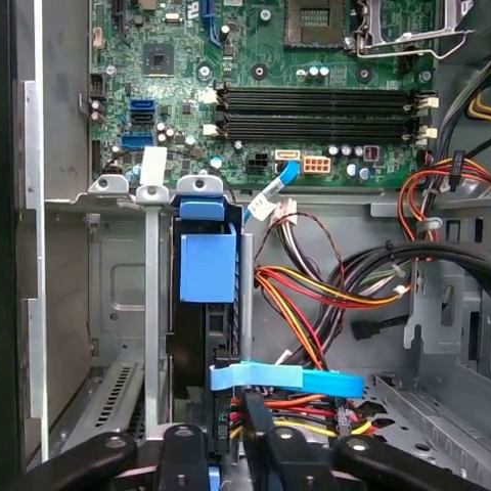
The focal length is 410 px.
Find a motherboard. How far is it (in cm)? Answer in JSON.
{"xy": [247, 86], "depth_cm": 28.4}
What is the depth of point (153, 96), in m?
0.284
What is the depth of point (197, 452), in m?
0.104
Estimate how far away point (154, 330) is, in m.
0.158
